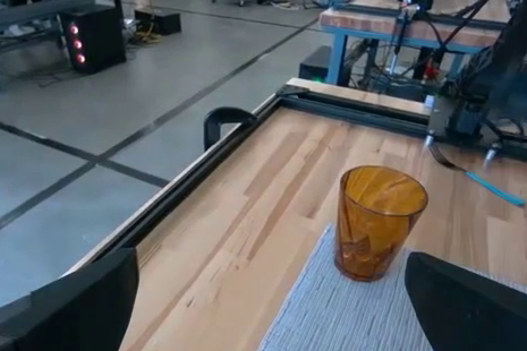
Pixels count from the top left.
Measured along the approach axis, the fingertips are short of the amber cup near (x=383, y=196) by 32.3 cm.
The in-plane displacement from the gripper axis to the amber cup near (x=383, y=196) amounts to 15.4 cm right and 8.3 cm down.
